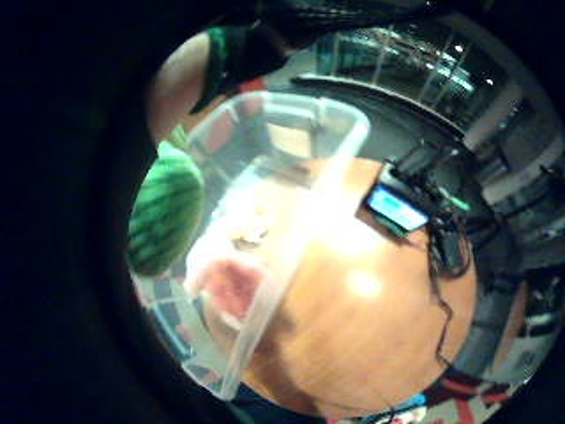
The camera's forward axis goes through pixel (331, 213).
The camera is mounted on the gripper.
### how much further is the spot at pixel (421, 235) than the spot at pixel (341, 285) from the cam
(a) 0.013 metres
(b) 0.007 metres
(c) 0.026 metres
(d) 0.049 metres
(d) 0.049 metres

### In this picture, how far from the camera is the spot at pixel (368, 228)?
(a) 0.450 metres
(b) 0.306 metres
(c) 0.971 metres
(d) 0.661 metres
(b) 0.306 metres

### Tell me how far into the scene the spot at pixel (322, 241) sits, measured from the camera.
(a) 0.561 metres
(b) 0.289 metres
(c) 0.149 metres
(b) 0.289 metres

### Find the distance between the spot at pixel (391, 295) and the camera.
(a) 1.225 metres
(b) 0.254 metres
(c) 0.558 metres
(b) 0.254 metres

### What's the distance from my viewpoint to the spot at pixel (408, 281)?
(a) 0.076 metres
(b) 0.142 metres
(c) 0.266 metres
(c) 0.266 metres

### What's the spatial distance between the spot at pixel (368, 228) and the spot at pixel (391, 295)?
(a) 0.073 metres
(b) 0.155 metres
(b) 0.155 metres

